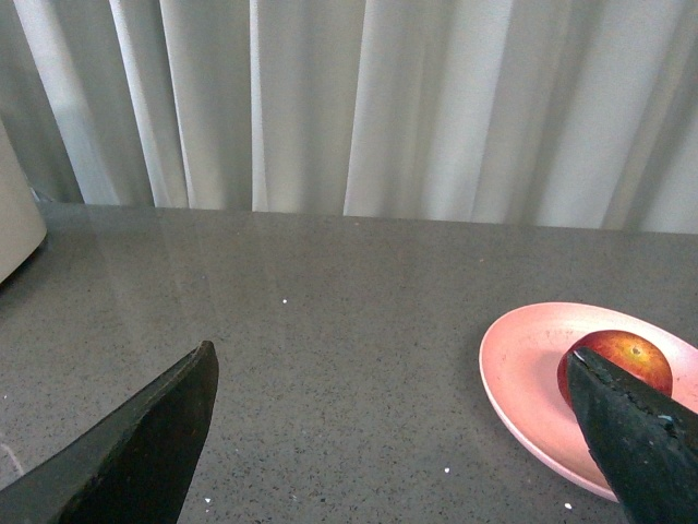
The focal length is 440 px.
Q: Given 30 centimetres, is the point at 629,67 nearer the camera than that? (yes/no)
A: no
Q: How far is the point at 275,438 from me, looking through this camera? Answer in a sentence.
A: The camera is separated from the point at 275,438 by 36.1 centimetres.
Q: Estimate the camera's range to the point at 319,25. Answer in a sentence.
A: In this image, the depth of the point at 319,25 is roughly 57.6 centimetres.
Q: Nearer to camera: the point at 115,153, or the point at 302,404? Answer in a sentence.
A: Of the point at 115,153 and the point at 302,404, nearest the camera position is the point at 302,404.
